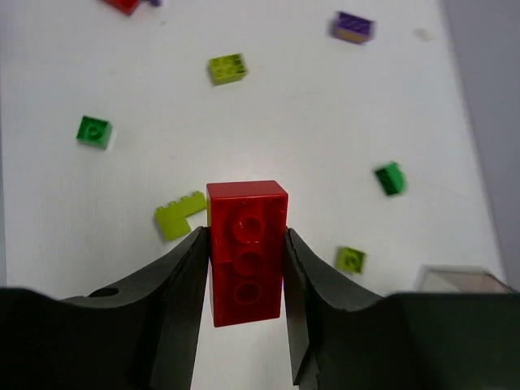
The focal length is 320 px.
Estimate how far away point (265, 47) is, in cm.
48.3
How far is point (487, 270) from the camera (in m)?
0.509
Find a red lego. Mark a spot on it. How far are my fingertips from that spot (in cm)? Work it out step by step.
Where the fingertips would meet: pixel (246, 235), depth ≈ 14.9 cm
Red lego: pixel (246, 213), depth ≈ 12.8 cm
Forward = object depth - fingertip depth = 12.8 - 14.9 = -2.1 cm
Right of the fingertips ≈ 0.1 cm
Down from the fingertips ≈ -1.1 cm
Straight-line distance = sqrt(forward^2 + right^2 + down^2) = sqrt((-2.1)^2 + 0.1^2 + (-1.1)^2) = 2.4 cm
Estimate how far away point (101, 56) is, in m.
0.429
